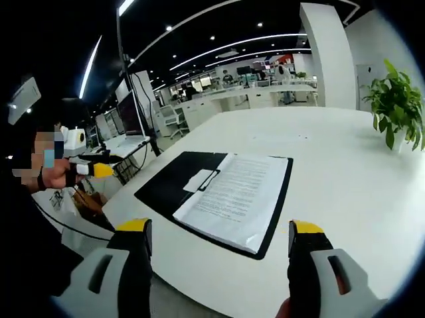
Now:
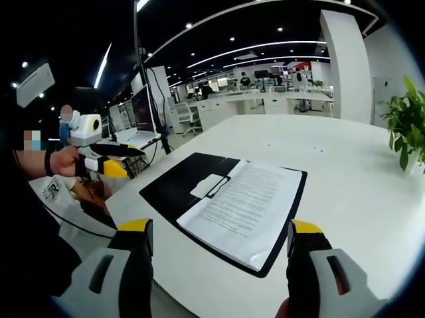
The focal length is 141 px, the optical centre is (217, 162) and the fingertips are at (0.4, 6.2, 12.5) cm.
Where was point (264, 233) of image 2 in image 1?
[256, 216]
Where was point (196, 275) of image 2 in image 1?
[194, 264]
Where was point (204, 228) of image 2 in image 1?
[199, 219]
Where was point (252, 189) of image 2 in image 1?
[241, 179]
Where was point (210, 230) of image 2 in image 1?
[205, 220]
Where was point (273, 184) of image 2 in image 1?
[261, 172]
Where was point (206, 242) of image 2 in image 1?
[202, 231]
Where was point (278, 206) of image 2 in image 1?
[267, 191]
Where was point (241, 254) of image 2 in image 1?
[236, 238]
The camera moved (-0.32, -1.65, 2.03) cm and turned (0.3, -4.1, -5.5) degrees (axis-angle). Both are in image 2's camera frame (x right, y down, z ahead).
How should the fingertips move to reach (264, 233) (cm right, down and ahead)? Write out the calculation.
Same point in image 1: (256, 216)
Lens distortion: too large to triangulate
Estimated depth ≈ 23.3 cm
Right of the camera ≈ 8.9 cm
Down from the camera ≈ 13.5 cm
From the fingertips = (right, down, depth) − fingertips = (8.9, 13.5, 23.3) − (0.4, 6.2, 12.5) = (8.5, 7.3, 10.8) cm
Between the fingers? no
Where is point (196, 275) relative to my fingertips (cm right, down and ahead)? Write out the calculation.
Same point in image 1: (194, 264)
Lens distortion: too large to triangulate
Estimated depth ≈ 19.1 cm
Right of the camera ≈ -3.9 cm
Down from the camera ≈ 20.5 cm
From the fingertips = (right, down, depth) − fingertips = (-3.9, 20.5, 19.1) − (0.4, 6.2, 12.5) = (-4.3, 14.3, 6.6) cm
Between the fingers? no
